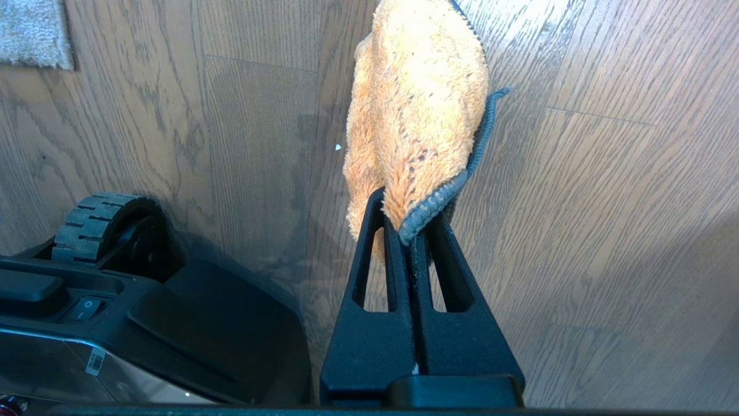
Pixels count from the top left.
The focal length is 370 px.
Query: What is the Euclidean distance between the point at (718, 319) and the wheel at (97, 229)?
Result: 83.0 cm
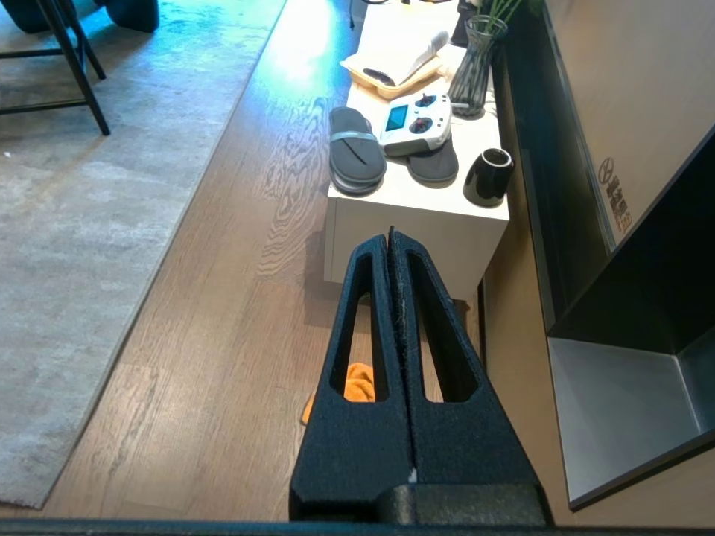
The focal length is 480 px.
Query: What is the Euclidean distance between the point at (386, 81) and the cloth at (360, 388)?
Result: 76.1 cm
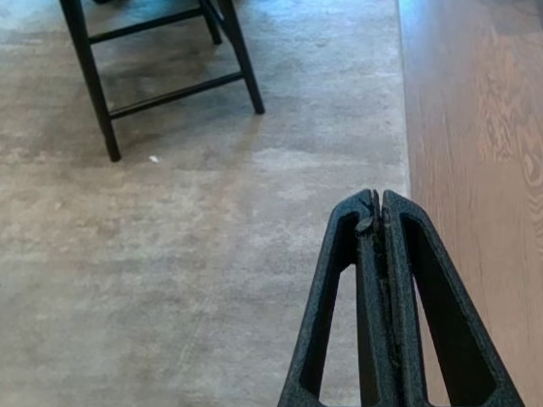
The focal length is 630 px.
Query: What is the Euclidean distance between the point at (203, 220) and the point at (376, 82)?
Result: 64.2 cm
